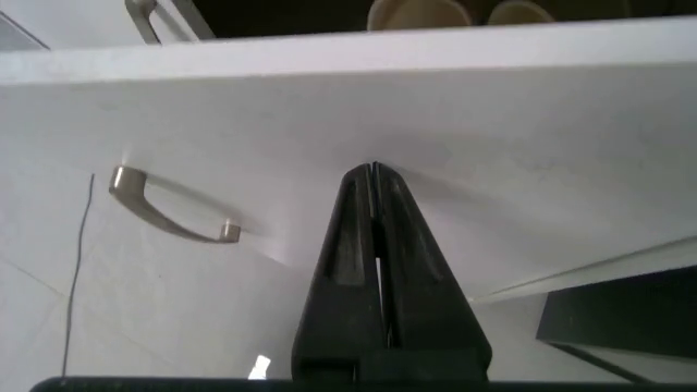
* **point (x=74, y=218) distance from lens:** 105.3 cm
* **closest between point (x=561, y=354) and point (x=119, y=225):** Point (x=561, y=354)
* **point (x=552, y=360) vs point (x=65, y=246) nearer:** Point (x=552, y=360)
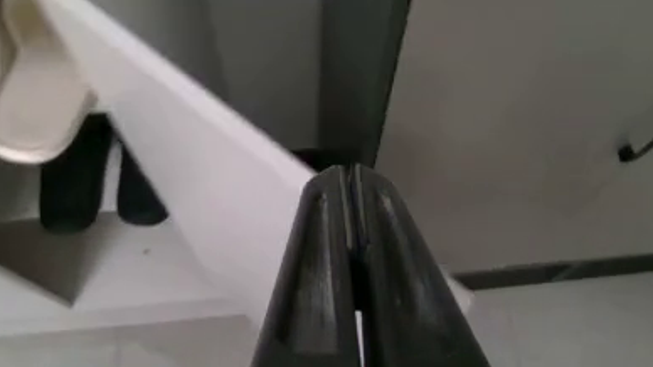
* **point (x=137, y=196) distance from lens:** 70.5 cm
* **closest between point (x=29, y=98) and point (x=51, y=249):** Point (x=29, y=98)
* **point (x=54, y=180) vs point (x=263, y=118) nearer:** Point (x=54, y=180)
